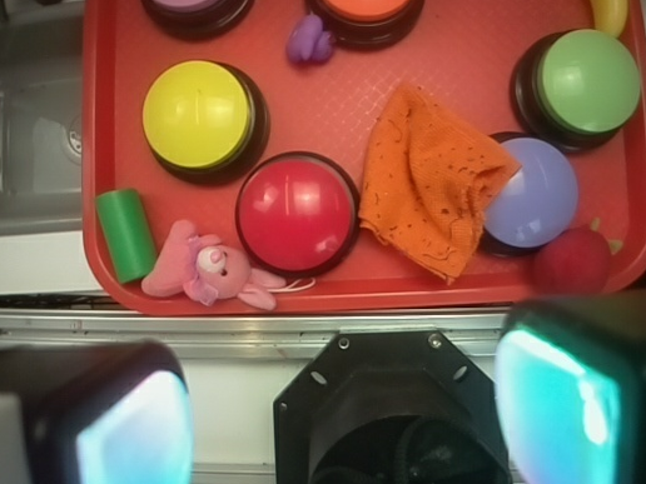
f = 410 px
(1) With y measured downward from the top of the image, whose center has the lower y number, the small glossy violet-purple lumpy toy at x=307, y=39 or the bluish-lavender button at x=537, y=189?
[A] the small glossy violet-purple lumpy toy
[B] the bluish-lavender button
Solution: A
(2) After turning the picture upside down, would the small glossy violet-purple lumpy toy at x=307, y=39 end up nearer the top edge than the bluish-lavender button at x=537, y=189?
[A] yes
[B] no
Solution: B
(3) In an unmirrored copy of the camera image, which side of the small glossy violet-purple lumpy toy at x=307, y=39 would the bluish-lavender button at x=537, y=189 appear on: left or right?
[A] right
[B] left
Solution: A
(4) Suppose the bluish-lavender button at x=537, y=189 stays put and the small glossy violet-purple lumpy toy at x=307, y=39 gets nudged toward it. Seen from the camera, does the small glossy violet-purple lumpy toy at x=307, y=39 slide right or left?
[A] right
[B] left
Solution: A
